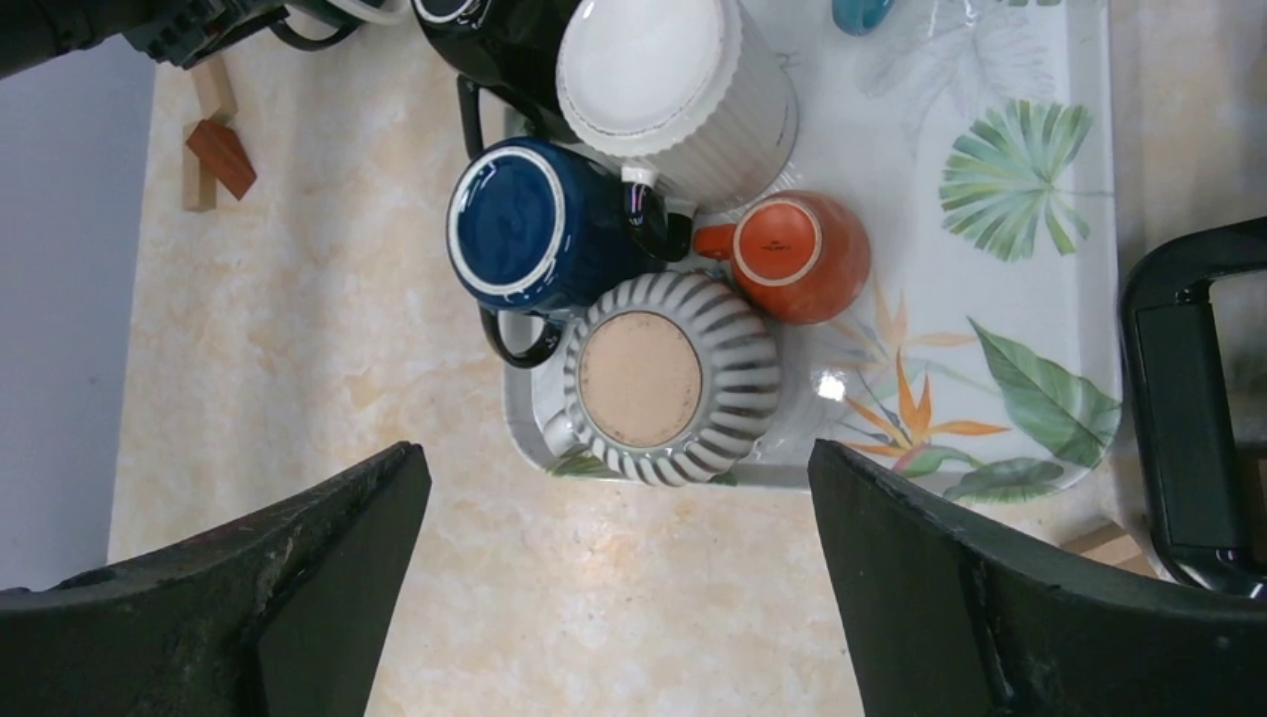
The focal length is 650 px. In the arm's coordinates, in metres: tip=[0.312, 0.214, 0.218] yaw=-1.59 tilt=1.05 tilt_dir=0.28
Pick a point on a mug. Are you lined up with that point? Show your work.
Mug: pixel (794, 250)
Where the gripper would land if lowered straight down: (802, 441)
Gap right in the image ≈ 0.011 m
Gap up in the image ≈ 0.081 m
Image right, in the arm's axes = (cos(yaw), sin(yaw)) = (cos(-1.59), sin(-1.59)) = (-0.019, -1.000)
Image up, in the arm's axes = (-sin(yaw), cos(yaw)) = (1.000, -0.019)
Move = gap right * image right + gap up * image up = 0.011 * (-0.019, -1.000) + 0.081 * (1.000, -0.019) = (0.081, -0.013) m
New position = tip + move = (0.312, 0.214) + (0.081, -0.013) = (0.393, 0.201) m
Distance to move = sqrt(0.081^2 + (-0.013)^2) = 0.082 m
Lined up (within 0.02 m)? 0.082 >= 0.02, so no
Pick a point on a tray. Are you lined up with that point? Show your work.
Tray: pixel (956, 138)
Where the gripper would land if lowered straight down: (802, 441)
Gap right in the image ≈ 0.076 m
Gap up in the image ≈ 0.140 m
Image right, in the arm's axes = (cos(yaw), sin(yaw)) = (cos(-1.59), sin(-1.59)) = (-0.019, -1.000)
Image up, in the arm's axes = (-sin(yaw), cos(yaw)) = (1.000, -0.019)
Move = gap right * image right + gap up * image up = 0.076 * (-0.019, -1.000) + 0.140 * (1.000, -0.019) = (0.139, -0.079) m
New position = tip + move = (0.312, 0.214) + (0.139, -0.079) = (0.451, 0.135) m
Distance to move = sqrt(0.139^2 + (-0.079)^2) = 0.160 m
Lined up (within 0.02 m)? 0.160 >= 0.02, so no
